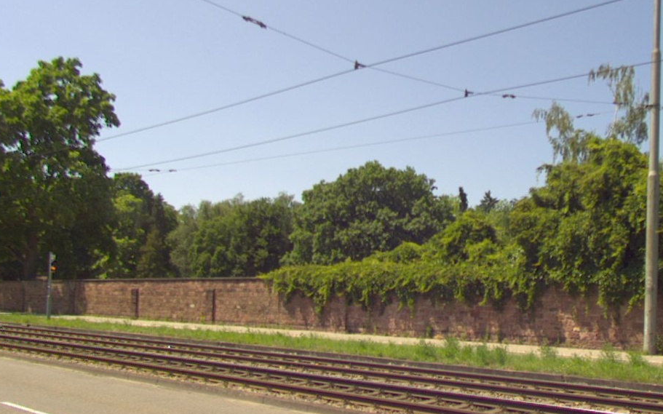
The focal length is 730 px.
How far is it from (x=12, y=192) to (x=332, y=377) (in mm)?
35668

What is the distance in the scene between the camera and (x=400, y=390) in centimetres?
1436

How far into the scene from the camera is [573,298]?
2097 centimetres

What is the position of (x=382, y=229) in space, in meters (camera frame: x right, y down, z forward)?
(5.66, 2.45, 79.17)

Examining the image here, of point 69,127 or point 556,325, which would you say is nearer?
point 556,325

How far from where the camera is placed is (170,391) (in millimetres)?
12648

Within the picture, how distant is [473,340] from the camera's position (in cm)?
2339

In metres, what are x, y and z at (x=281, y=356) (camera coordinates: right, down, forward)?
(-1.41, 4.19, 20.71)

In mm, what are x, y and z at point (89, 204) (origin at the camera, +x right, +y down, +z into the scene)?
(-15361, -59, 47923)

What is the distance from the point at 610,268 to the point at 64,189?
120 feet

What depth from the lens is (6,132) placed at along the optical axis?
1973 inches

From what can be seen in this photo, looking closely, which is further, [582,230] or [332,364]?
[582,230]

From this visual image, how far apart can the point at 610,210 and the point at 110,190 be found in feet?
117

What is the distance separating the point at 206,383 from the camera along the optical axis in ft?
50.6

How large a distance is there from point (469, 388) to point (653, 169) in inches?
437

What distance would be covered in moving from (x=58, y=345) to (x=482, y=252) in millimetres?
14957

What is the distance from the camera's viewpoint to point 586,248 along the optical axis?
20905 mm

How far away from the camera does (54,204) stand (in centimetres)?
4641

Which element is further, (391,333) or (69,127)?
(69,127)

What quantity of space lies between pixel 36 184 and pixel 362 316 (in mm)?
30312

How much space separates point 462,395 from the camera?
519 inches

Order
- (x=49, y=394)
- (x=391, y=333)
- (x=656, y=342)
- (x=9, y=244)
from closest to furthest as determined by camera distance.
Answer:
(x=49, y=394), (x=656, y=342), (x=391, y=333), (x=9, y=244)

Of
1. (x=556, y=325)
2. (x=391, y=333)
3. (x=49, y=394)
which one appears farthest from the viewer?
(x=391, y=333)
